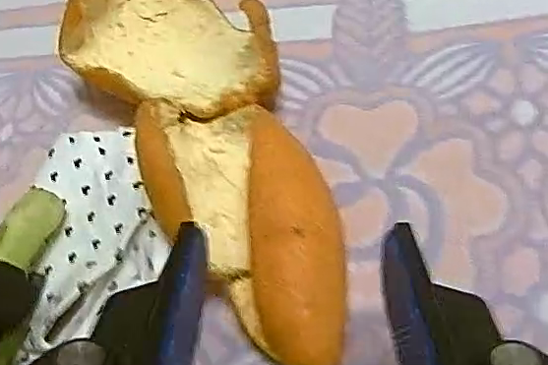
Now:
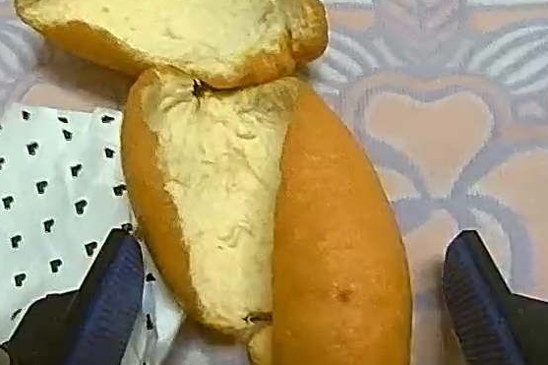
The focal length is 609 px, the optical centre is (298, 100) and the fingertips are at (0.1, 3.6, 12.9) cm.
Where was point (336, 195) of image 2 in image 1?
[288, 190]
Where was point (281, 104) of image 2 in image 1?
[244, 127]
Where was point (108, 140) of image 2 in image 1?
[129, 151]
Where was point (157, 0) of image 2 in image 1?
[169, 46]
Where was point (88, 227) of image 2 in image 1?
[118, 214]
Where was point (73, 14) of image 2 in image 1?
[103, 59]
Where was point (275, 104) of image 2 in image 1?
[239, 127]
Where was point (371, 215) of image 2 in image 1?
[315, 203]
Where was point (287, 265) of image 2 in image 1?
[255, 238]
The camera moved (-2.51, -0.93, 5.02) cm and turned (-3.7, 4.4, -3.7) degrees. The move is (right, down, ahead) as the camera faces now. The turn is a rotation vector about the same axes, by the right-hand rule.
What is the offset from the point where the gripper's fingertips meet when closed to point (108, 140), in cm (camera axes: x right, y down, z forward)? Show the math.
Same point in image 1: (129, 151)
Lens distortion: small
With the camera's turn undone = (129, 151) rotated by (3.7, -4.4, 3.7) degrees = (76, 100)
Parallax in y = 100 − 140 = -40 px
Pixels from centre = 100 − 100 = 0 px
Depth = (focal length × move down − pixels from centre × move ahead) / parallax = (609 × (-0.93) − 0 × 5.02) / (-40) = (-566.37 − 0) / (-40) = -566.37 / (-40) = 14.2 cm
Right of the camera ≈ -4.6 cm
Down from the camera ≈ 1.0 cm
From the fingertips = (right, down, depth) − fingertips = (-4.6, 1.0, 14.2) − (0.1, 3.6, 12.9) = (-4.7, -2.6, 1.3) cm
Would the fingertips close on that exact spot? no
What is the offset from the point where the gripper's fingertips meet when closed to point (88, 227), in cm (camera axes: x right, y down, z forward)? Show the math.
Same point in image 1: (118, 214)
Lens distortion: large, but it has little effect on this depth
With the camera's turn undone = (118, 214) rotated by (3.7, -4.4, 3.7) degrees = (62, 163)
Parallax in y = 163 − 227 = -64 px
Pixels from centre = 163 − 100 = 63 px
Depth = (focal length × move down − pixels from centre × move ahead) / parallax = (609 × (-0.93) − 63 × 5.02) / (-64) = (-566.37 − 316.26) / (-64) = -882.63 / (-64) = 13.8 cm
Right of the camera ≈ -5.1 cm
Down from the camera ≈ 3.1 cm
From the fingertips = (right, down, depth) − fingertips = (-5.1, 3.1, 13.8) − (0.1, 3.6, 12.9) = (-5.2, -0.5, 0.9) cm
Would the fingertips close on that exact spot? no
